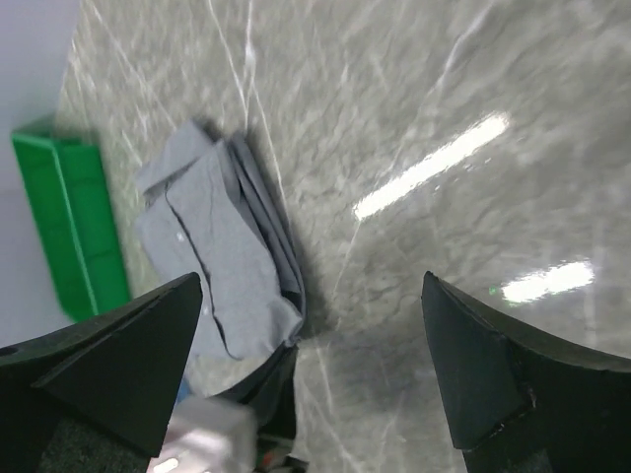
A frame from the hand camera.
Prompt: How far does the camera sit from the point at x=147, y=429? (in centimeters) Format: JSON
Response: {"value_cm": 10.5}

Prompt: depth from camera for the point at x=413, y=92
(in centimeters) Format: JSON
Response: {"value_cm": 24.6}

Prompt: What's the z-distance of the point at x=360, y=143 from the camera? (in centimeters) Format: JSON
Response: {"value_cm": 28.3}

